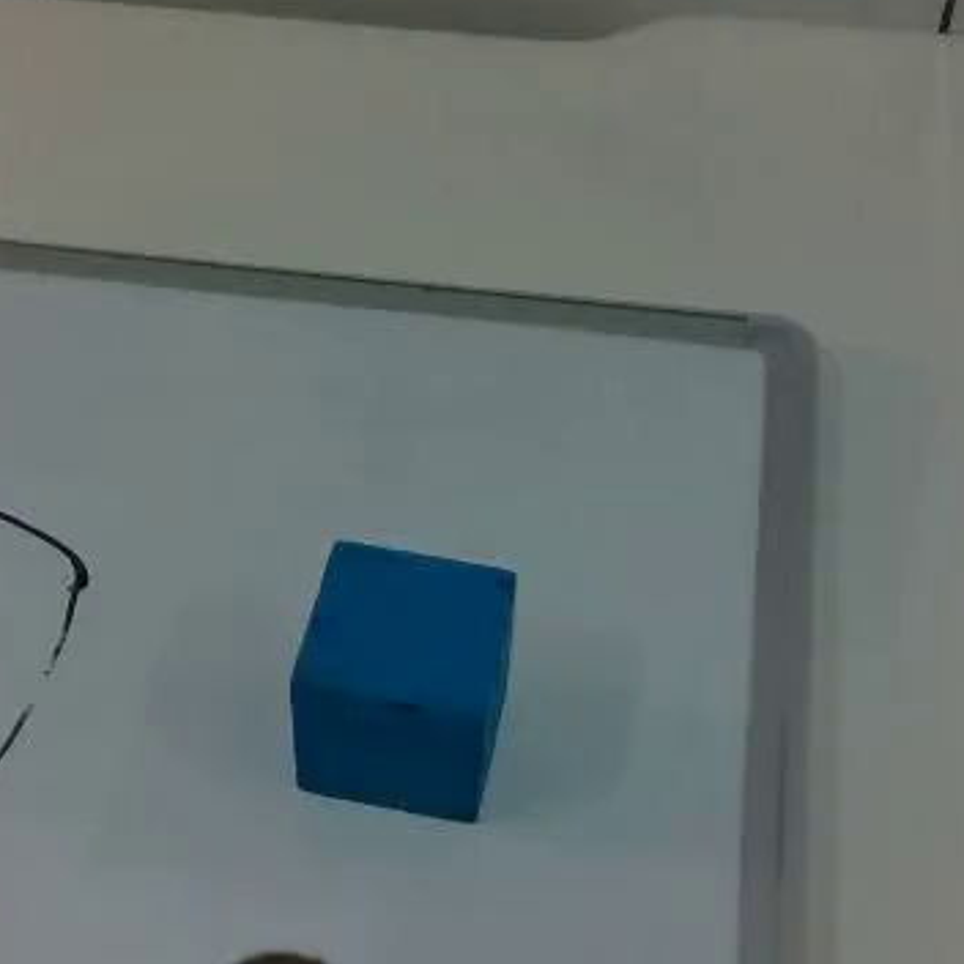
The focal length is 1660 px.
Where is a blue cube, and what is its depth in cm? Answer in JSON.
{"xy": [403, 655], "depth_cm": 42.1}
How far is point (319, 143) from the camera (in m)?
0.666
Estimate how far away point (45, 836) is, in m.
0.445
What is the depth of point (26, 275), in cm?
60.3
